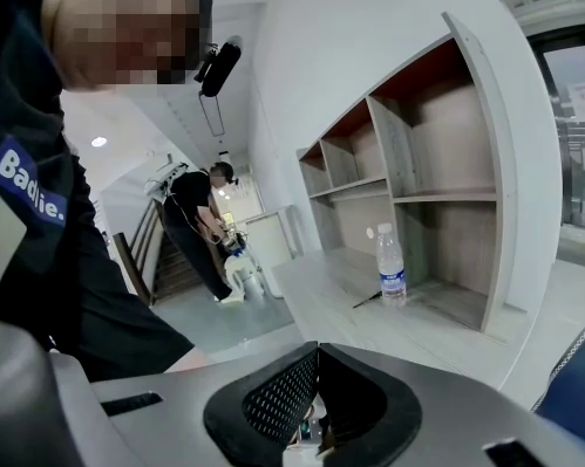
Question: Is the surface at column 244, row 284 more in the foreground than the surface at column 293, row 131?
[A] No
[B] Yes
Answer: [A]

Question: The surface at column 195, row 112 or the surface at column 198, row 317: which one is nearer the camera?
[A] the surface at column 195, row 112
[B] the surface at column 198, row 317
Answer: [B]

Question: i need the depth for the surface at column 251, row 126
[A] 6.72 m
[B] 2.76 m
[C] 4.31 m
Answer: [B]

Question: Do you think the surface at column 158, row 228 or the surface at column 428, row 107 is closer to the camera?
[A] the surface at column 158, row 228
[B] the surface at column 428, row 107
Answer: [B]

